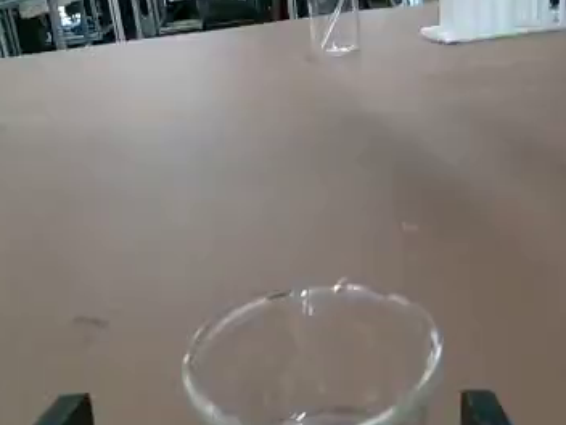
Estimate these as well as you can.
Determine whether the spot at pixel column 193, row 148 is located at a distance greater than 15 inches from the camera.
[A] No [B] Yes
B
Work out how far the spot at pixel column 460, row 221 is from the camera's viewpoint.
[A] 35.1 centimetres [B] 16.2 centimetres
A
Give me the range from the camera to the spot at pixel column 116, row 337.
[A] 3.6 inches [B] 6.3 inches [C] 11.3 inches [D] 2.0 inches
C
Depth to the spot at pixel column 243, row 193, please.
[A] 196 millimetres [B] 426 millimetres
B
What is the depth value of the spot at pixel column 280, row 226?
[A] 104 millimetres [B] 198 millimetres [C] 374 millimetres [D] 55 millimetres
C
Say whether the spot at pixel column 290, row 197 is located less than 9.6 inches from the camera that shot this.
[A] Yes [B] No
B
